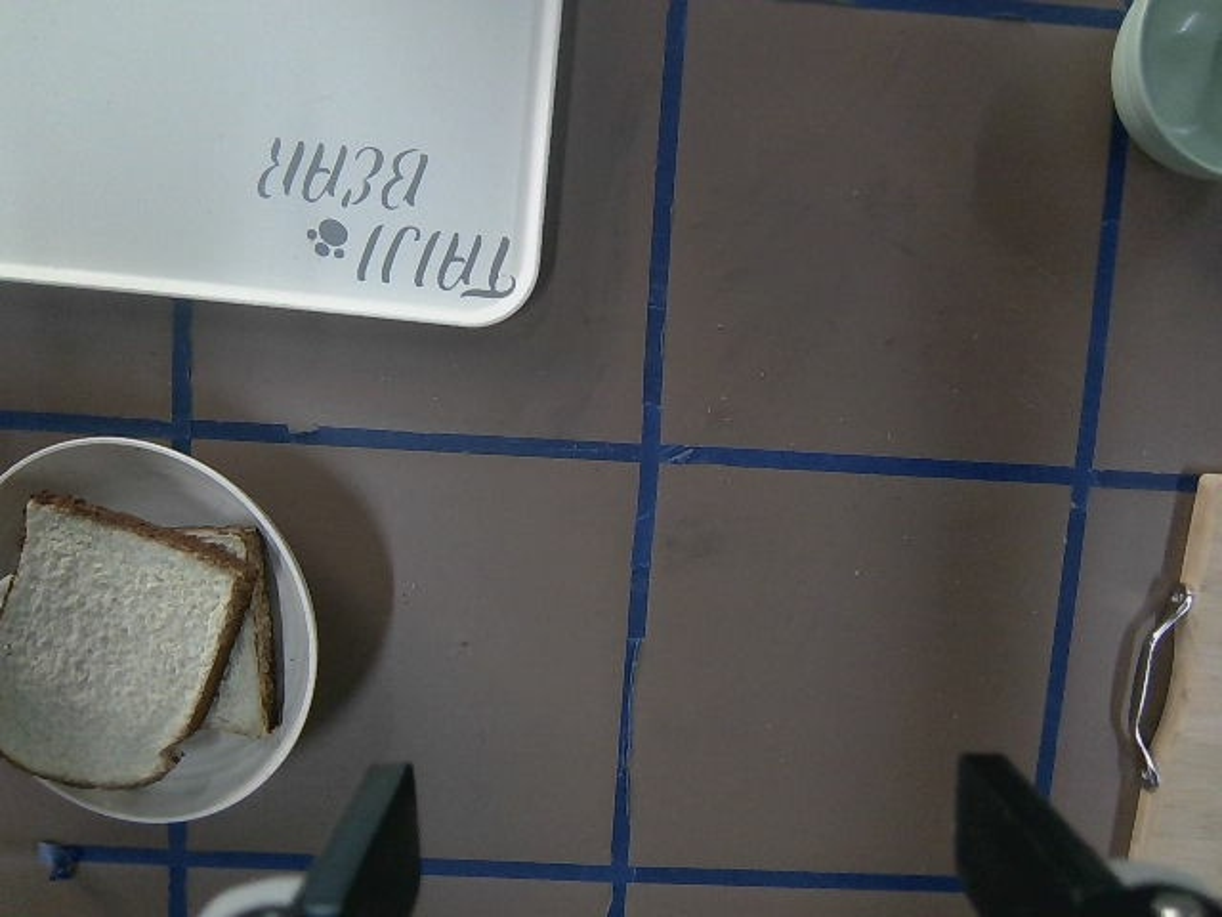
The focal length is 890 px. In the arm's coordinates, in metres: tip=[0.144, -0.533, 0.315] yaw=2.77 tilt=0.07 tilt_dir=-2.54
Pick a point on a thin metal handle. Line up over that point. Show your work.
Thin metal handle: at (1180, 597)
Where the gripper would land: (615, 535)
Offset right in the picture ≈ 0.311 m
Offset up in the picture ≈ -0.041 m
Picture right, in the arm's axes = (cos(yaw), sin(yaw)) = (cos(2.77), sin(2.77)) = (-0.932, 0.363)
Picture up, in the arm's axes = (-sin(yaw), cos(yaw)) = (-0.363, -0.932)
Move = offset right × picture right + offset up × picture up = 0.311 × (-0.932, 0.363) + (-0.041) × (-0.363, -0.932) = (-0.275, 0.151) m
Goal = tip + move = (0.144, -0.533) + (-0.275, 0.151) = (-0.131, -0.382) m
Distance to move = √((-0.275)² + 0.151²) = 0.314 m
Lined up before moving (within 0.02 m)? 0.314 ≥ 0.02, so no
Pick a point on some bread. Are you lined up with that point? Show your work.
Bread: at (121, 619)
Where the gripper would land: (615, 535)
Offset right in the picture ≈ -0.250 m
Offset up in the picture ≈ -0.032 m
Picture right, in the arm's axes = (cos(yaw), sin(yaw)) = (cos(2.77), sin(2.77)) = (-0.932, 0.363)
Picture up, in the arm's axes = (-sin(yaw), cos(yaw)) = (-0.363, -0.932)
Move = offset right × picture right + offset up × picture up = -0.250 × (-0.932, 0.363) + (-0.032) × (-0.363, -0.932) = (0.245, -0.061) m
Goal = tip + move = (0.144, -0.533) + (0.245, -0.061) = (0.389, -0.594) m
Distance to move = √(0.245² + (-0.061)²) = 0.252 m
Lined up (within 0.02 m)? 0.252 ≥ 0.02, so no
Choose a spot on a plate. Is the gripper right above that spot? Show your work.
Plate: at (149, 482)
Where the gripper would land: (615, 535)
Offset right in the picture ≈ -0.240 m
Offset up in the picture ≈ 0.035 m
Picture right, in the arm's axes = (cos(yaw), sin(yaw)) = (cos(2.77), sin(2.77)) = (-0.932, 0.363)
Picture up, in the arm's axes = (-sin(yaw), cos(yaw)) = (-0.363, -0.932)
Move = offset right × picture right + offset up × picture up = -0.240 × (-0.932, 0.363) + 0.035 × (-0.363, -0.932) = (0.211, -0.120) m
Goal = tip + move = (0.144, -0.533) + (0.211, -0.120) = (0.355, -0.653) m
Distance to move = √(0.211² + (-0.120)²) = 0.243 m
Lined up (within 0.02 m)? 0.243 ≥ 0.02, so no
